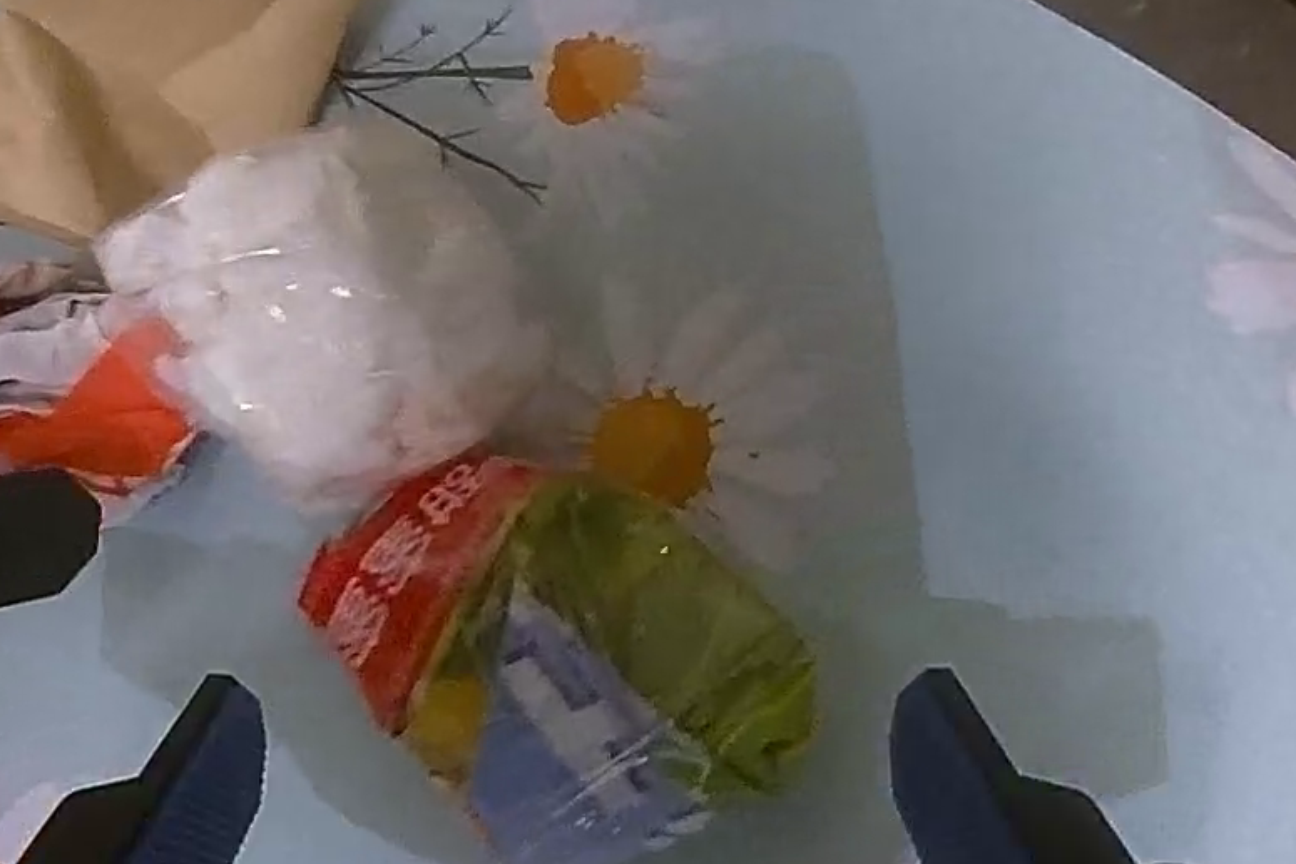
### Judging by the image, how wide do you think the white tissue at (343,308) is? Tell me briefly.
Around 4.8 centimeters across.

